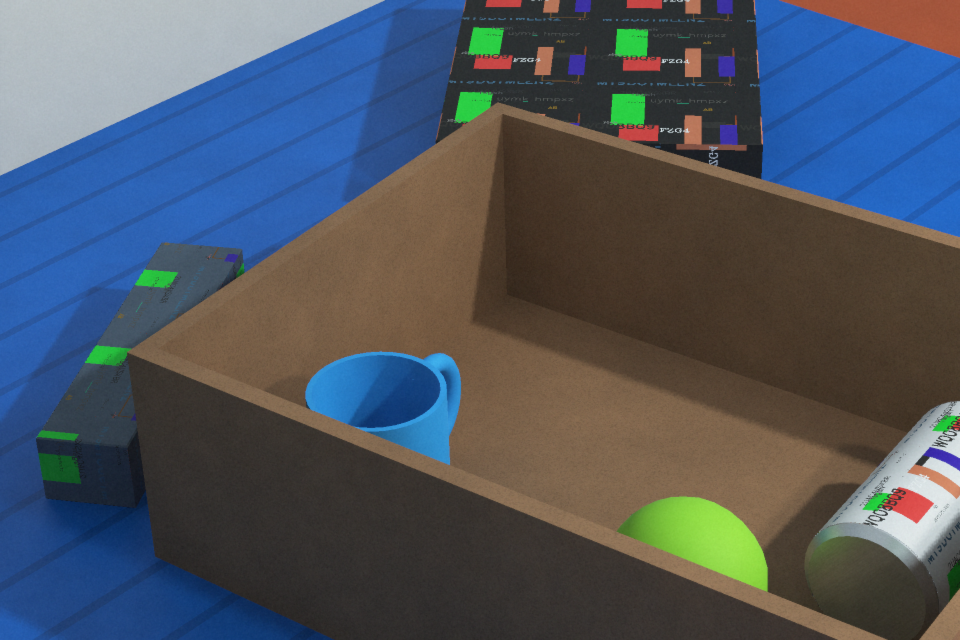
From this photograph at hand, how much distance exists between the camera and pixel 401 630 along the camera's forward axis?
0.972 m

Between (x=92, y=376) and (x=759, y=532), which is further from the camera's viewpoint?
(x=92, y=376)

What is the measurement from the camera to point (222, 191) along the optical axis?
1.372 m

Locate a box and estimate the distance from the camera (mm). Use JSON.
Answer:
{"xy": [100, 394], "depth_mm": 1113}

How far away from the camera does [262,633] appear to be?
39.79 inches

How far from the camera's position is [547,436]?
113.2 centimetres

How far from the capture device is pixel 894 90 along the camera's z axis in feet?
4.806

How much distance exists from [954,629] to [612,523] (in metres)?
0.275

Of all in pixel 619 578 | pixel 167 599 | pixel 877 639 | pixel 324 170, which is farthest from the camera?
pixel 324 170

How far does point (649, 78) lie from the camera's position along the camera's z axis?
1.365 m

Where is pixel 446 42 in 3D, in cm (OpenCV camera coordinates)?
(-2.4, -19.9, 154.9)

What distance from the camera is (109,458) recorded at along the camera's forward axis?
1080 millimetres

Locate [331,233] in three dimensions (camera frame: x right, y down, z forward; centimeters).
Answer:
(-7.5, -4.3, 108.7)

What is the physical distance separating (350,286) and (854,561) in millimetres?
305

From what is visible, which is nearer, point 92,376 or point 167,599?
point 167,599

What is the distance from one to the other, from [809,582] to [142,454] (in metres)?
0.318

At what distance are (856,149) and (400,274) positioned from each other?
38.5cm

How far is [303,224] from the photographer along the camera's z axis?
4.375 ft
